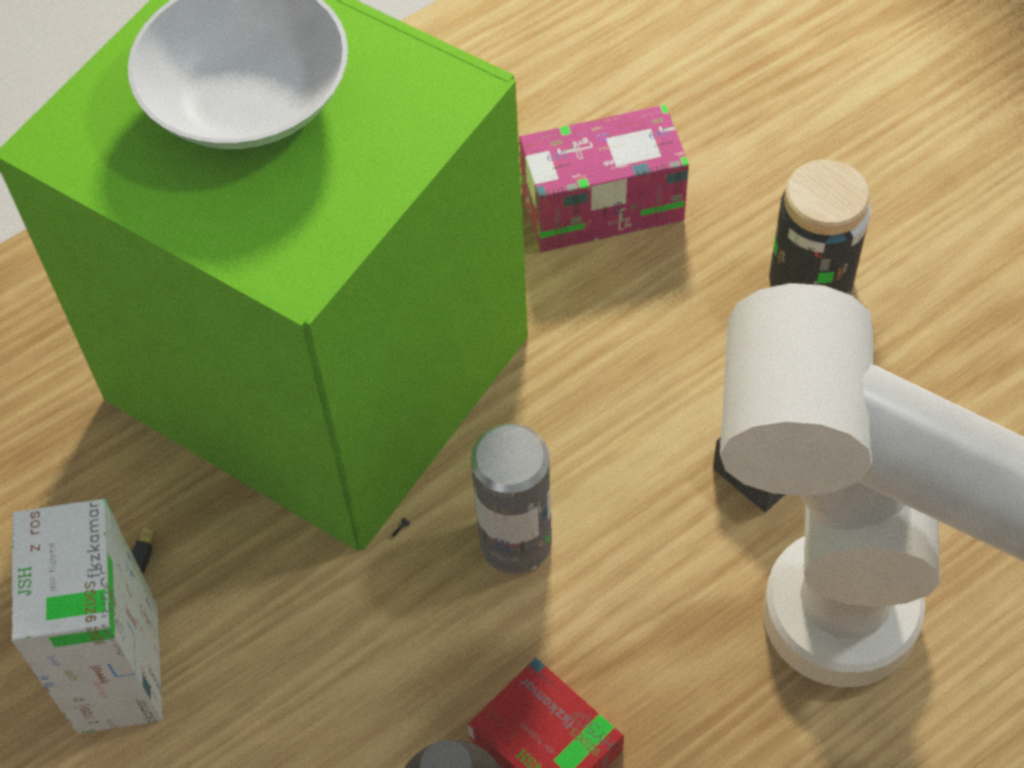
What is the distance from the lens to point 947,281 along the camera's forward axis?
1.387m

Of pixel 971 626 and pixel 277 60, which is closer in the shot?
pixel 277 60

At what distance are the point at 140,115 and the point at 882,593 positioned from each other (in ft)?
1.844

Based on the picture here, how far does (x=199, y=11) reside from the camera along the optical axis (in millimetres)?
1122

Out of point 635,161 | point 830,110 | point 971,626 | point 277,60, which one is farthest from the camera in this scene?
point 830,110

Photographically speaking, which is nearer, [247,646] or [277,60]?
[277,60]

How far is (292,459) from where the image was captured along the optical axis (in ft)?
3.966

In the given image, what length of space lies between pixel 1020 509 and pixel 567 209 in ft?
1.715

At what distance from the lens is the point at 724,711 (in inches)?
47.43

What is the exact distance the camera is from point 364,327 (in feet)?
3.586

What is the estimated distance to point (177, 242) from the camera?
3.471 feet

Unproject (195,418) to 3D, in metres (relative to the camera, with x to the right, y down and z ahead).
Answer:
(-0.230, 0.025, 1.263)

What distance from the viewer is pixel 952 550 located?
4.144 feet

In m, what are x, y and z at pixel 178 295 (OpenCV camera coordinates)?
(-0.211, -0.056, 1.099)

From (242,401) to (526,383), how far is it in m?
0.260

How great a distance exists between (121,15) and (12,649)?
1689 millimetres

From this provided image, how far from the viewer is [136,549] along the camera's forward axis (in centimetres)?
127.3
